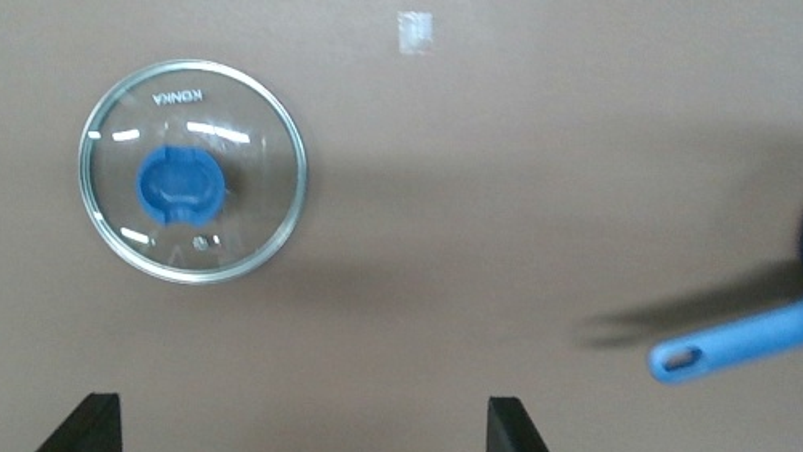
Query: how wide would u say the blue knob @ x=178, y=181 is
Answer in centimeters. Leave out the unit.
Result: 6.0
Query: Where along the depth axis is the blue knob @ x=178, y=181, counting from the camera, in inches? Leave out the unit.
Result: 16.8
